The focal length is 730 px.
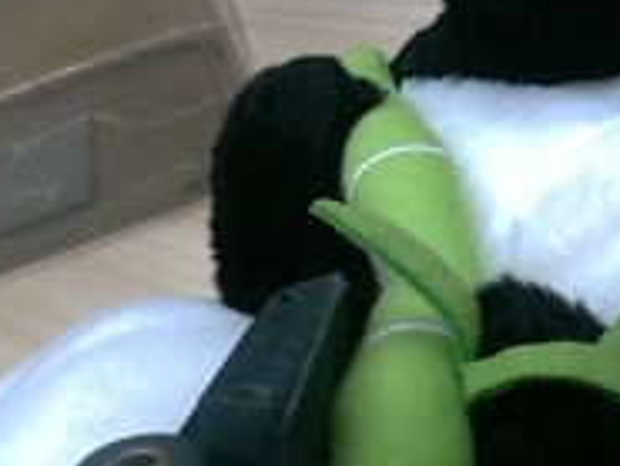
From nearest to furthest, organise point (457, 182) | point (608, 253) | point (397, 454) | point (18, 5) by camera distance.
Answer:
point (397, 454) → point (608, 253) → point (457, 182) → point (18, 5)

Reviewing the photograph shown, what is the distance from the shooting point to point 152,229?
0.30 meters

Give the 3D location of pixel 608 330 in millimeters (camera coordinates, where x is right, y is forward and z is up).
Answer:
(40, 92, -13)

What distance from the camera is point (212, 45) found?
251mm

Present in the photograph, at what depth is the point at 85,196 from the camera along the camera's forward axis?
0.29m

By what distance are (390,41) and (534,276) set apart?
0.785ft

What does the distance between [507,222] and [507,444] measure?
0.04 metres

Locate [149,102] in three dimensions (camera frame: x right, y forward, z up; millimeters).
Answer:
(-51, 260, 43)

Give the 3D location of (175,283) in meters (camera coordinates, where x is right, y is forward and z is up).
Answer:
(-0.047, 0.279, -0.019)

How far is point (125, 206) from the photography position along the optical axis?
0.29 metres

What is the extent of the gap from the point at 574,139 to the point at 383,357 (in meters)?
0.06

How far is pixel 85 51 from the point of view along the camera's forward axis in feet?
0.80

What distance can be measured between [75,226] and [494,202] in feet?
0.69

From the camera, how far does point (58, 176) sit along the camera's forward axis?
27.6cm

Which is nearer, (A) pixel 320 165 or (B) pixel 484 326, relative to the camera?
(B) pixel 484 326

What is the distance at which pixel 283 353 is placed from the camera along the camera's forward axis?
0.08 metres

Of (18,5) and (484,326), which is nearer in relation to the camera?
(484,326)

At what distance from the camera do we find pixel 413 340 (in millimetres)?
92

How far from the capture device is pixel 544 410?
0.09 metres

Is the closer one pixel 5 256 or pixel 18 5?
pixel 18 5

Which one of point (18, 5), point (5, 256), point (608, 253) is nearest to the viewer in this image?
point (608, 253)

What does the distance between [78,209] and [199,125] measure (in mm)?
57
